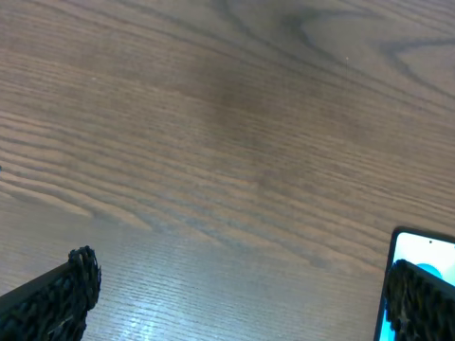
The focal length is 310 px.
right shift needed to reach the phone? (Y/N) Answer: Y
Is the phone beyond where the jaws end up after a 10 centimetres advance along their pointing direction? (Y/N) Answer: Y
